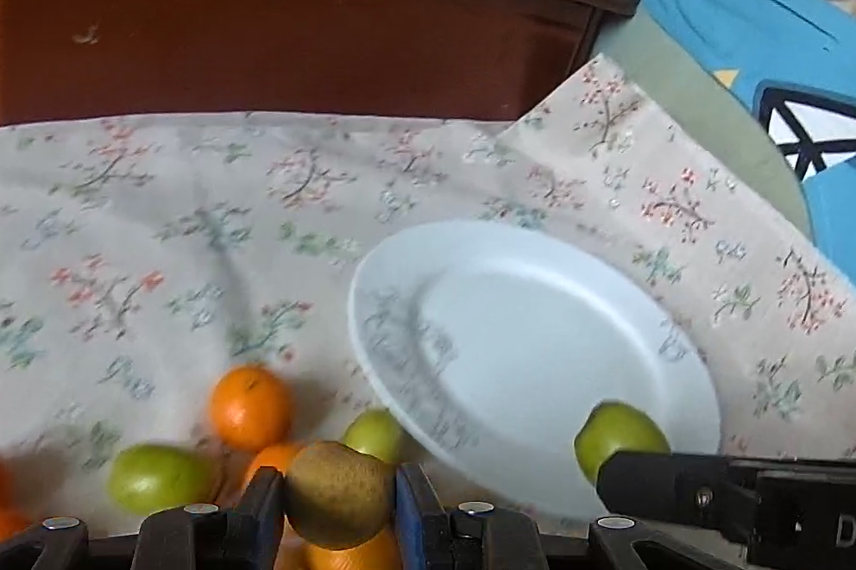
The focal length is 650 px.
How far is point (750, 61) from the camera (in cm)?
34.8
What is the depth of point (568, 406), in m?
0.296
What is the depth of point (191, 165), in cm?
37.0
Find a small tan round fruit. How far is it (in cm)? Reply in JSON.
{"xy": [340, 494], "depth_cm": 14.5}
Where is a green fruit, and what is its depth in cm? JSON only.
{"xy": [148, 479], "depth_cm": 20.4}
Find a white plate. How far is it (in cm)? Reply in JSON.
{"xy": [494, 335], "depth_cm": 32.3}
